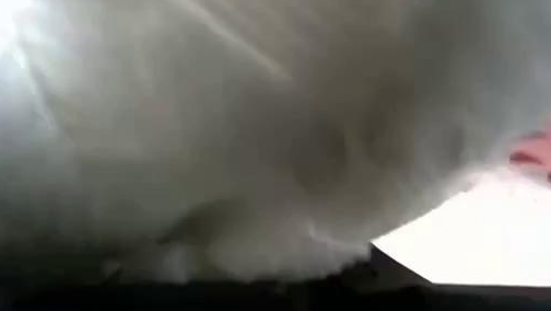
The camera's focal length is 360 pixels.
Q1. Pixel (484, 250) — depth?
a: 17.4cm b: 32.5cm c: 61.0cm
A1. b

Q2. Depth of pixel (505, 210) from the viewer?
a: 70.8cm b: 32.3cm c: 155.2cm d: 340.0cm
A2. b

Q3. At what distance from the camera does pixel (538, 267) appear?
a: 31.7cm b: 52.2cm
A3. a

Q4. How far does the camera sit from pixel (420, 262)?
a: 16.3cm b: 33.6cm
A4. b

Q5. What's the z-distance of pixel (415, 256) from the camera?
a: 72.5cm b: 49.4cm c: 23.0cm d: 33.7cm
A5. d

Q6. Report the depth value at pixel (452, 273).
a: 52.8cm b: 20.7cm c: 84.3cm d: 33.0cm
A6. d

